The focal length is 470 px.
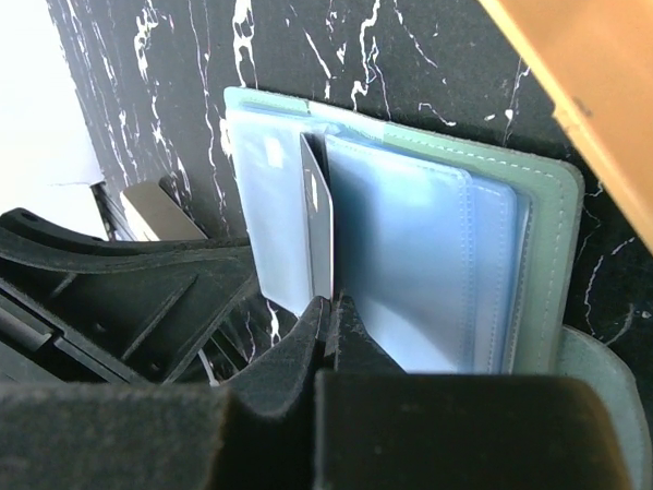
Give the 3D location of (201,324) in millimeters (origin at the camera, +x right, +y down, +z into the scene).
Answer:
(-58, 37, 224)

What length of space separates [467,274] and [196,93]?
0.18m

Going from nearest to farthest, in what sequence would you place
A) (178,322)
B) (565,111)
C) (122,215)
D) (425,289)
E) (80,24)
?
(565,111) → (425,289) → (178,322) → (80,24) → (122,215)

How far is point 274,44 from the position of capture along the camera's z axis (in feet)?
0.57

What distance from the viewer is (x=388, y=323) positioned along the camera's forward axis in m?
0.16

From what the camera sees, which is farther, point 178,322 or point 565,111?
point 178,322

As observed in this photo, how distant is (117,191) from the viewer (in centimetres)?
52.5

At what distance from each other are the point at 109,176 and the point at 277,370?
0.51 metres

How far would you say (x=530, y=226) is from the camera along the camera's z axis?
10.3cm

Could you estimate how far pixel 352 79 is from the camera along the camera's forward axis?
5.72 inches

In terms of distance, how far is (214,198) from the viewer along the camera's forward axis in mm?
286

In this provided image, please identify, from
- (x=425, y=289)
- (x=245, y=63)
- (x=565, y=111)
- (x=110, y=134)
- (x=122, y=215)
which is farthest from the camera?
(x=122, y=215)

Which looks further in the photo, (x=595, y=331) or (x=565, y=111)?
(x=595, y=331)

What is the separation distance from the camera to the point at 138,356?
21.4cm

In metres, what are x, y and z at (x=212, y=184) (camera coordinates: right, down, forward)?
(-0.066, -0.035, 0.280)

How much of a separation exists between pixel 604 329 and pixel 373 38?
0.10 meters

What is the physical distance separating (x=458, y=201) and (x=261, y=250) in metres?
0.12

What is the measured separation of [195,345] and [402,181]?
0.14 m

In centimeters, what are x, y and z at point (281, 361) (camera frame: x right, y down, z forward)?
(-0.8, 2.2, 9.0)

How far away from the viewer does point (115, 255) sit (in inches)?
8.67

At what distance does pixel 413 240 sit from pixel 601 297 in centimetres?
4.9

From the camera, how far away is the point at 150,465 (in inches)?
1.18

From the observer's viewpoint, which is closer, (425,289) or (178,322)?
(425,289)
